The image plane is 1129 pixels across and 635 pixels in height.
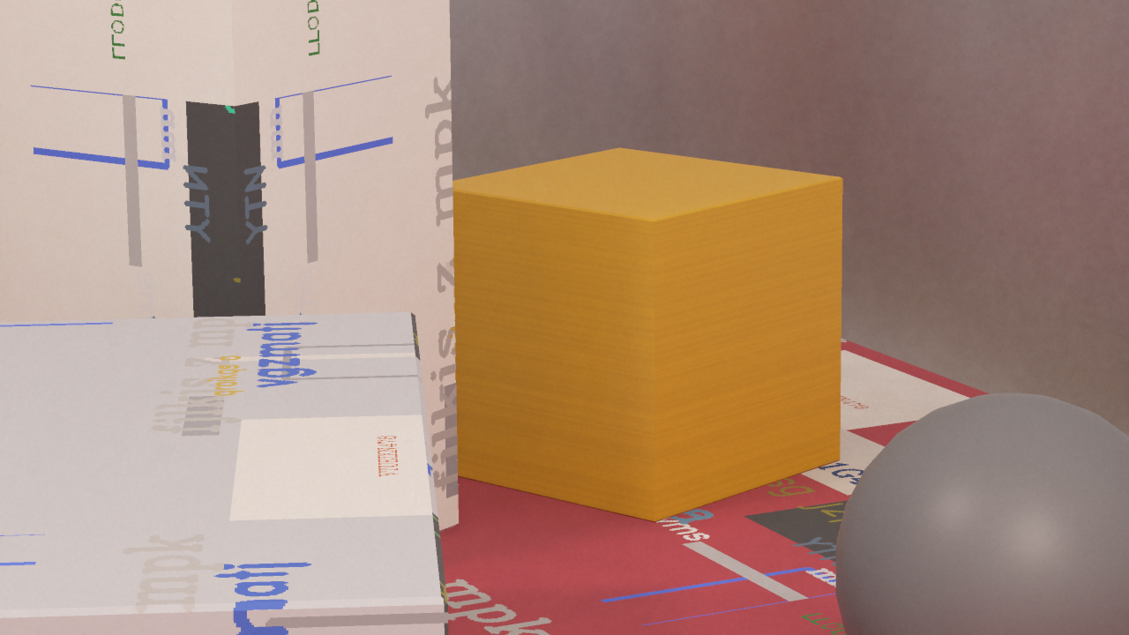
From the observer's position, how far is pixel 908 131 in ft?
2.83

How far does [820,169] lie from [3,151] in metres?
0.36

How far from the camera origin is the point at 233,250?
0.57 metres

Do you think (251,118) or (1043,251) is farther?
(1043,251)

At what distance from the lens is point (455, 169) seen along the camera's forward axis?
114.4 cm

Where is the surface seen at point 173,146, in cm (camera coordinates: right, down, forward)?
(-7.2, -3.1, 57.5)

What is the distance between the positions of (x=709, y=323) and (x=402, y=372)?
14.4cm

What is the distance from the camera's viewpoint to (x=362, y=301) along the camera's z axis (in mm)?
602

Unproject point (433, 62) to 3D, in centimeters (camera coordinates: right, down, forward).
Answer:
(-2.5, -5.0, 61.1)

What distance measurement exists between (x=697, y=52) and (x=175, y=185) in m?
0.41

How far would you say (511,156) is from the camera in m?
1.10

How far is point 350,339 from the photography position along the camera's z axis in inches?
21.00

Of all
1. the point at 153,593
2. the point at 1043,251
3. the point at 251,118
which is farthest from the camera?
the point at 1043,251

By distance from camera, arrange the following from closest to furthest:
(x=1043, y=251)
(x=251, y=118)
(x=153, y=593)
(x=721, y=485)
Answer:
(x=153, y=593) → (x=251, y=118) → (x=721, y=485) → (x=1043, y=251)

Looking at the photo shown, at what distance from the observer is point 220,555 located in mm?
410

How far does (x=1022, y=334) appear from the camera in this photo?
2.703 feet

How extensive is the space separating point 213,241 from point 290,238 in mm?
16

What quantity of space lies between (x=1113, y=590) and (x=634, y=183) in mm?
209

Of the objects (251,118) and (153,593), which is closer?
(153,593)

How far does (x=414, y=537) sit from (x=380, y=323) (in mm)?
132

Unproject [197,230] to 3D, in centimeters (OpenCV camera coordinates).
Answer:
(-6.7, -1.6, 57.5)

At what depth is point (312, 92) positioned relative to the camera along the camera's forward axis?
582 mm

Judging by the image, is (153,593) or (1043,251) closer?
(153,593)
